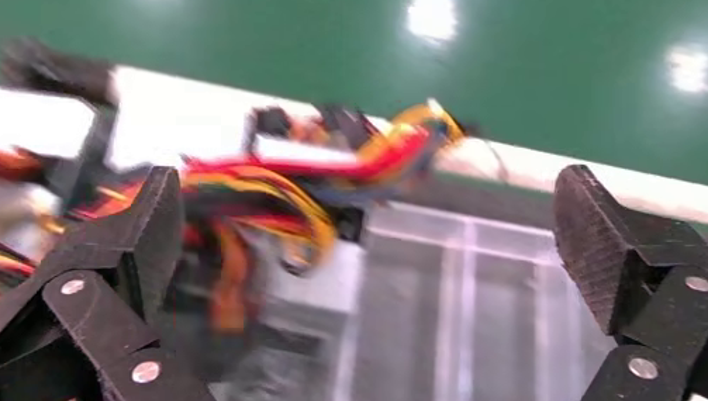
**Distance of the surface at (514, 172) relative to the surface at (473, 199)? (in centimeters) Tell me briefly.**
Just about 3.3 centimeters.

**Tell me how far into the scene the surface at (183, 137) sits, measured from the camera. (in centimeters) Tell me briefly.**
About 29.6 centimeters.

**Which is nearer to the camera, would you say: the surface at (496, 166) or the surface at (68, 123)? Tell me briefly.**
The surface at (68, 123) is nearer the lens.

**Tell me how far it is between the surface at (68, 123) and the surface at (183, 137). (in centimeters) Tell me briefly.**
approx 5.5 centimeters

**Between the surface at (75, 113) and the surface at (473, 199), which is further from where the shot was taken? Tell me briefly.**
The surface at (473, 199) is more distant.

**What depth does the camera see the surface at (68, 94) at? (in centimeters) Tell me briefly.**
Depth: 37.9 centimeters.

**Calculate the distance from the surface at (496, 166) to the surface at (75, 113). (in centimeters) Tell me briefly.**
Around 26.6 centimeters.

